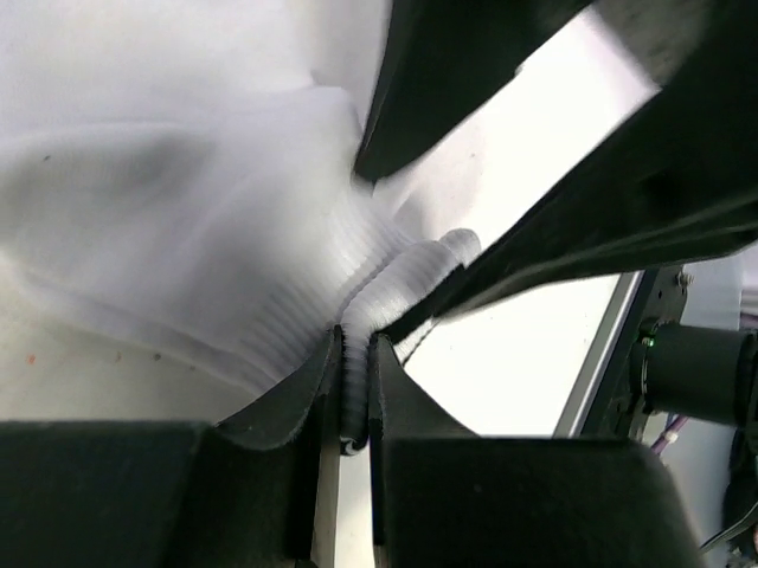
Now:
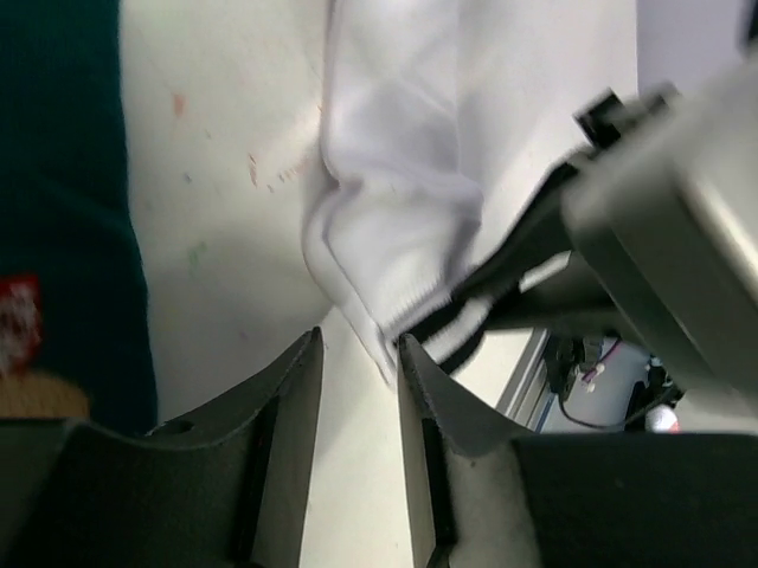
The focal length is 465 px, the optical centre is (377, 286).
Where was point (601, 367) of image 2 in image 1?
[672, 436]
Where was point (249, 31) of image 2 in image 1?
out of view
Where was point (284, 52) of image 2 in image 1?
out of view
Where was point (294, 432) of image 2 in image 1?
on the gripper
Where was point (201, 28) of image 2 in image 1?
out of view
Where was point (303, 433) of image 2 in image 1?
on the gripper
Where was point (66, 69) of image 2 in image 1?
out of view
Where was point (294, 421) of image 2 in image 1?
on the gripper
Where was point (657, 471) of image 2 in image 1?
on the gripper
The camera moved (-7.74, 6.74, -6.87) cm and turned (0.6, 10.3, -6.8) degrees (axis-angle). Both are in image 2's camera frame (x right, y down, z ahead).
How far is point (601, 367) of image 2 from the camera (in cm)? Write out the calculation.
In image 1: (672, 436)
Lens distortion: small
With the camera's turn undone = (672, 436) rotated by (-0.6, -10.3, 6.8) degrees = (549, 455)
Disparity in y = 455 − 367 = 88 px
Pixels from centre = 455 − 286 = 169 px
Depth = (focal length × move down − pixels from centre × move ahead) / disparity = (465 × 6.74 − 169 × (-6.87)) / 88 = (3134.1 − (-1161.03)) / 88 = 4295.13 / 88 = 48.8 cm
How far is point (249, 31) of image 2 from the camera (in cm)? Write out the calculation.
In image 1: out of view, so can't triangulate
Estimated depth ≈ 13.2 cm
